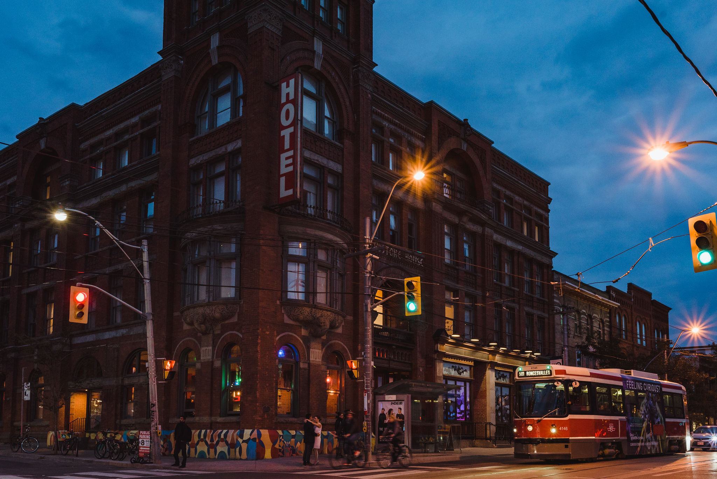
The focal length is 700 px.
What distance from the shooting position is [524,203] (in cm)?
5325

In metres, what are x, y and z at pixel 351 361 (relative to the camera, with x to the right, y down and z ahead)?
(-0.28, 4.76, 27.25)

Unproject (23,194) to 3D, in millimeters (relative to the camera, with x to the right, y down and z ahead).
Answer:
(-21001, -2832, 43844)

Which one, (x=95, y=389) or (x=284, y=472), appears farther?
(x=95, y=389)

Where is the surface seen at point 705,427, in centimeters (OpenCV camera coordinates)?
(2175, 1177, 4384)

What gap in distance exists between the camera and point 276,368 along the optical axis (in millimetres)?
29141

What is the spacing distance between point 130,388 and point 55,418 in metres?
3.79

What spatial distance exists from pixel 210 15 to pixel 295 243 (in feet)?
40.8

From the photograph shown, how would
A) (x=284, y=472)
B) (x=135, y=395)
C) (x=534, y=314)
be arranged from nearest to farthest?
(x=284, y=472) → (x=135, y=395) → (x=534, y=314)

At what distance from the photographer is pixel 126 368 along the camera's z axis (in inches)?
1407

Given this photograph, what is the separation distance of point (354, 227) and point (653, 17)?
2420 cm

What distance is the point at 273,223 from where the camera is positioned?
30.0 m

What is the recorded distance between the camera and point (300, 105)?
1169 inches

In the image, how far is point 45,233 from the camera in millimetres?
42719

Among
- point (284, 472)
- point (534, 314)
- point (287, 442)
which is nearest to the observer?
point (284, 472)

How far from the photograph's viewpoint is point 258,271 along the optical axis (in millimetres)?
29094

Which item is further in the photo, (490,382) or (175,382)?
(490,382)

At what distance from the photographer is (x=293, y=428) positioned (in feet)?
96.4

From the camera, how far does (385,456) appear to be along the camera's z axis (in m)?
23.8

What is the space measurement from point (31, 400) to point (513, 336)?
102 feet

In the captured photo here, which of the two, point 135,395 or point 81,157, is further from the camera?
point 81,157

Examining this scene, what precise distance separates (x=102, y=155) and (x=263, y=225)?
51.2 feet

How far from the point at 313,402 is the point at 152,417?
289 inches
